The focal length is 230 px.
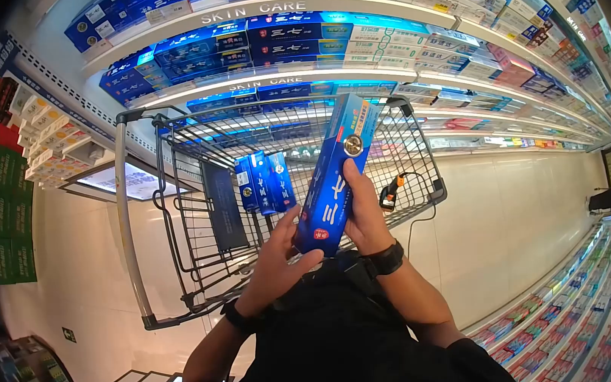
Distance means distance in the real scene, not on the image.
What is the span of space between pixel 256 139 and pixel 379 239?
73.9 cm

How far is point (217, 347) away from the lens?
0.269m

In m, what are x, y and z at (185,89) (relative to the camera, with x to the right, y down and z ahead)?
(-0.328, -0.280, 0.533)

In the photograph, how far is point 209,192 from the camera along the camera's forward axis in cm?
62.3

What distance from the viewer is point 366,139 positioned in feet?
1.025

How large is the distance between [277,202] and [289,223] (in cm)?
49.7

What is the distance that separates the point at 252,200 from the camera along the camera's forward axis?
79.1 cm

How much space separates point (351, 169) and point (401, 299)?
0.687 ft

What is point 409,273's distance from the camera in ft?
1.017

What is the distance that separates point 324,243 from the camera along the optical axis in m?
0.320

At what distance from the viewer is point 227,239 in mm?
625

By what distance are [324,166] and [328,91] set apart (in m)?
0.493

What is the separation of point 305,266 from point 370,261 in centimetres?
9.4

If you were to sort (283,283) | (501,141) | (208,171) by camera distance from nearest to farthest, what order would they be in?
(283,283) → (208,171) → (501,141)

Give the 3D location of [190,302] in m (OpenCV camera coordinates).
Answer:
(-0.242, 0.228, 0.402)

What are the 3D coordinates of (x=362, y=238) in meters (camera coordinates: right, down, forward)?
(0.082, 0.069, 0.325)

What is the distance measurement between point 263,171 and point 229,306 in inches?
22.57

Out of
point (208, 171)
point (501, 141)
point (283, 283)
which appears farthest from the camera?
point (501, 141)

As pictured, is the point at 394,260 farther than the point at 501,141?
No

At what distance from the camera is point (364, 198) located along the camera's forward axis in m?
0.303

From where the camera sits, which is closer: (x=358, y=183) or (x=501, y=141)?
(x=358, y=183)

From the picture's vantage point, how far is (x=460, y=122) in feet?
3.260
